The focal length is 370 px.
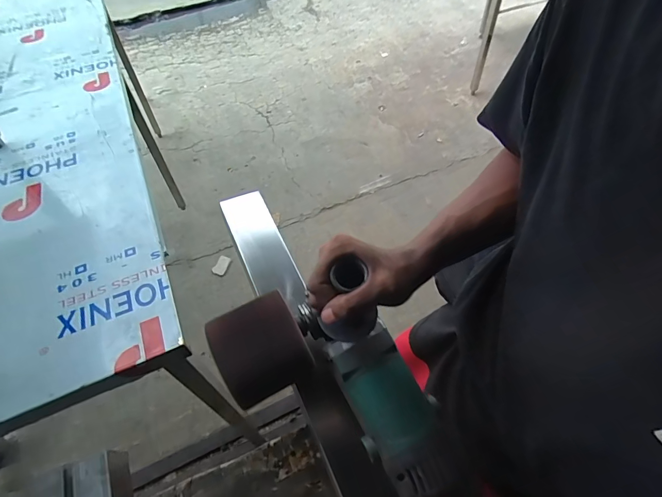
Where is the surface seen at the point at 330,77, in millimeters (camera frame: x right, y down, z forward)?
(-5, -1168, 2532)

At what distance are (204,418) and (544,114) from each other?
1342mm

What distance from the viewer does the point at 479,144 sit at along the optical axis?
212.9 cm

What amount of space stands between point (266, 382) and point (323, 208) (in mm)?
1524

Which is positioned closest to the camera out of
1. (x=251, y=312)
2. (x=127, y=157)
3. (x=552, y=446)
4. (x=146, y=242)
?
(x=552, y=446)

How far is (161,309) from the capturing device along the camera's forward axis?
1.897 ft

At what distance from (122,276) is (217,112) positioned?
1999 mm

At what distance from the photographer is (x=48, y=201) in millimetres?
740

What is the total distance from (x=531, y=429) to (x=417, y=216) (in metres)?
1.57

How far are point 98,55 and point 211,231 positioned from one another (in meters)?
0.88

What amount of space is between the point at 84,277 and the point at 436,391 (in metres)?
0.59

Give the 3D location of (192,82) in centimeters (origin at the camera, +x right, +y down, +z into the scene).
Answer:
(-94.9, -114.0, 254.9)

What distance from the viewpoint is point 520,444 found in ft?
1.17

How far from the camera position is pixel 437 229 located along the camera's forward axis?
15.02 inches

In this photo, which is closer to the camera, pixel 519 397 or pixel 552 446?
pixel 552 446

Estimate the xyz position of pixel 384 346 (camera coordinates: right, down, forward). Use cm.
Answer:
(6.3, 11.7, 44.1)

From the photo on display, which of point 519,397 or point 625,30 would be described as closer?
point 625,30

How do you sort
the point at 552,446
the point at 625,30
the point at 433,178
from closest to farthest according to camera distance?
the point at 625,30 < the point at 552,446 < the point at 433,178

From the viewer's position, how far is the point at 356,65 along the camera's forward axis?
260.4 centimetres

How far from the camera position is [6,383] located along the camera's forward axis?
51.9 cm

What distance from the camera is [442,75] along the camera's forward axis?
2.55 m

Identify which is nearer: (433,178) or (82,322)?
(82,322)

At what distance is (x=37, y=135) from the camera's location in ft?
2.90
